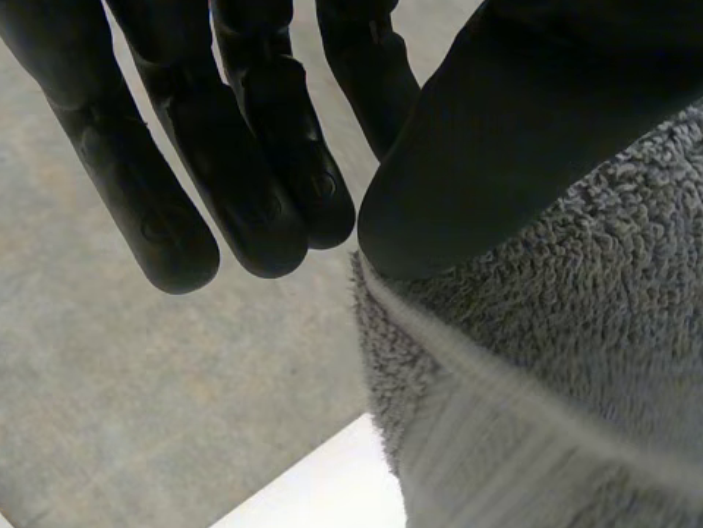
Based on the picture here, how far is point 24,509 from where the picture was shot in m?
0.636

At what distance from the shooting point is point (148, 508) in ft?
2.215

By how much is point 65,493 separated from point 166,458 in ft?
0.391

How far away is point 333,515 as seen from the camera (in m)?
0.583

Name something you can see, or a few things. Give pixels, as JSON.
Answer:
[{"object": "towel", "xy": [626, 411]}]

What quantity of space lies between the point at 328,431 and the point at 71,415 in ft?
1.009

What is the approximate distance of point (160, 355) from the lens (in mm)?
665

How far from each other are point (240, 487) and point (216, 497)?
32mm

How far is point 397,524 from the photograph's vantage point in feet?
1.717

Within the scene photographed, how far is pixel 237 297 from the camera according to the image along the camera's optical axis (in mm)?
684

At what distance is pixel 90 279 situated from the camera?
637 millimetres

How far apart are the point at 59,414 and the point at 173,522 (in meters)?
0.191

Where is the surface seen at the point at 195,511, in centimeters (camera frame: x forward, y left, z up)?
(69.0, 19.2, -30.4)

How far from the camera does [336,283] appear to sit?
0.716 m

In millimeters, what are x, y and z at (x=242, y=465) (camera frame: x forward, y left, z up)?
(702, 136, -251)
